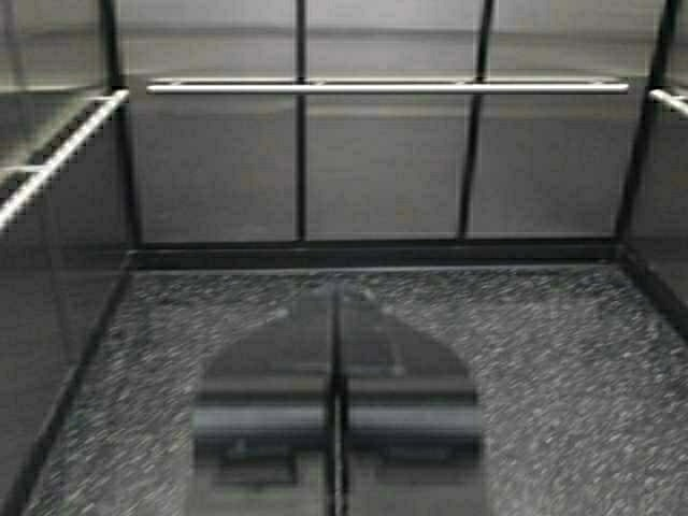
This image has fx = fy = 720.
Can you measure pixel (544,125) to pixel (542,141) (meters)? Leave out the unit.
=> 0.05
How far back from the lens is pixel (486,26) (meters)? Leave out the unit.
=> 2.06
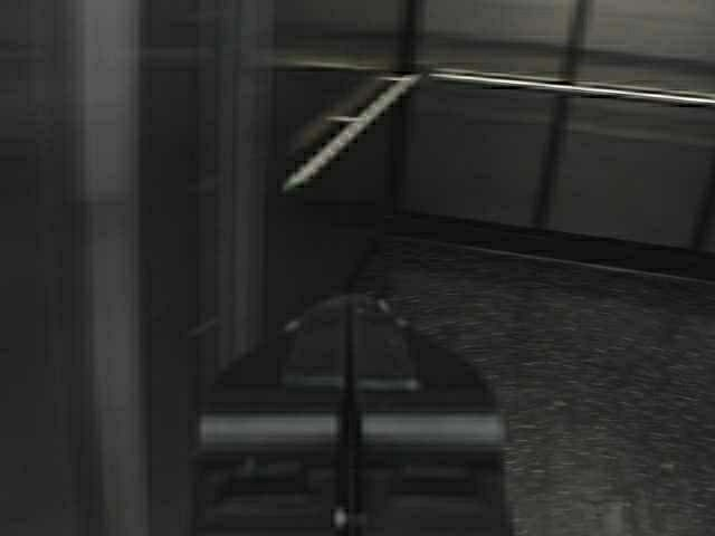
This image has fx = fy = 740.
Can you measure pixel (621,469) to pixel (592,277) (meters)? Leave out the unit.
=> 1.00
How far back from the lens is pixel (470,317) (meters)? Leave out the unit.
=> 2.26
